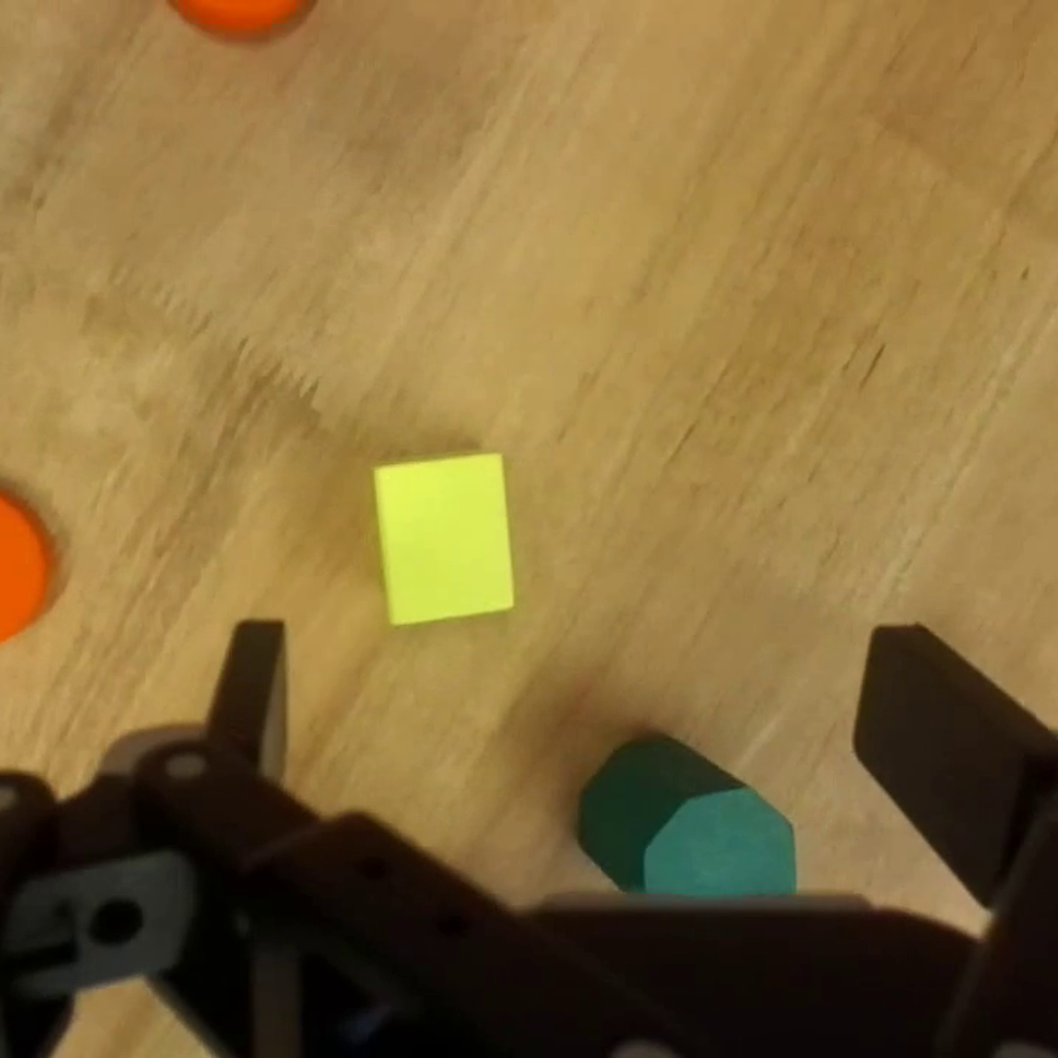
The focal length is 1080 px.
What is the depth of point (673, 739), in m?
0.276
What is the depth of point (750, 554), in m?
0.275
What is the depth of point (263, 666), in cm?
13.8
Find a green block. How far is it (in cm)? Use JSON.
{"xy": [689, 823], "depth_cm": 23.8}
